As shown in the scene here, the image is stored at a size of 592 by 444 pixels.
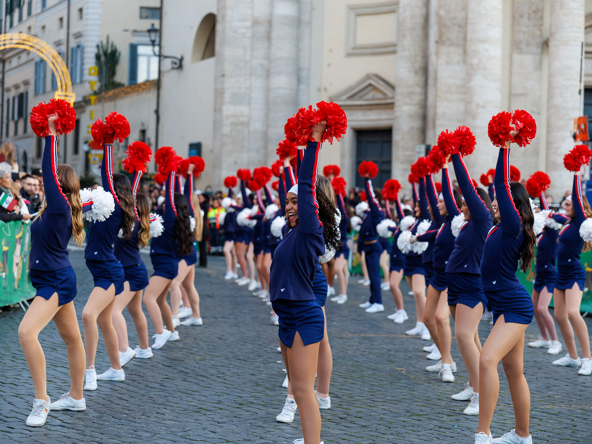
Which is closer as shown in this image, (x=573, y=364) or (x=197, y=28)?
(x=573, y=364)

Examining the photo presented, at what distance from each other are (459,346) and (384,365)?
4.04 metres

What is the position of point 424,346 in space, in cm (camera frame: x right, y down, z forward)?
(165, 160, 1895)

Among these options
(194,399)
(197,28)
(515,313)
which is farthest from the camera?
(197,28)

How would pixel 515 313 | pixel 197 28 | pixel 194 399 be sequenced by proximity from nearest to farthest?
pixel 515 313
pixel 194 399
pixel 197 28

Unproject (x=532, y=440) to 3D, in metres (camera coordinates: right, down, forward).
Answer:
(1.77, 1.63, 11.01)

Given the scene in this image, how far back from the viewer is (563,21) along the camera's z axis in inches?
1547

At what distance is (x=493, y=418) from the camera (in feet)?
40.3

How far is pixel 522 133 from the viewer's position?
10463 millimetres

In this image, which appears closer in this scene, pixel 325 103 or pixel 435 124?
pixel 325 103

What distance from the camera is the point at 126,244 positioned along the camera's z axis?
15115 mm

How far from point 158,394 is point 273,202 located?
890cm

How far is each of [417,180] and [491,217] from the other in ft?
21.3

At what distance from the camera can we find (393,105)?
48.7m

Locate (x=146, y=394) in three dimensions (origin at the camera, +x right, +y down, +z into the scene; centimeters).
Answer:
(-132, 152, 1300)

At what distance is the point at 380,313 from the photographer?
24798mm

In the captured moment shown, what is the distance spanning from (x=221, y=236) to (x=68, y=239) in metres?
38.0

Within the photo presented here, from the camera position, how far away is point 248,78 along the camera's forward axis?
5409 centimetres

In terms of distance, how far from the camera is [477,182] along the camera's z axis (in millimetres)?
42036

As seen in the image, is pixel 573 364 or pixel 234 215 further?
pixel 234 215

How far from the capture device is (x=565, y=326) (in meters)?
16.4

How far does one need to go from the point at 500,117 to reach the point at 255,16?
143 ft

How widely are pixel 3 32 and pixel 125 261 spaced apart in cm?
3918
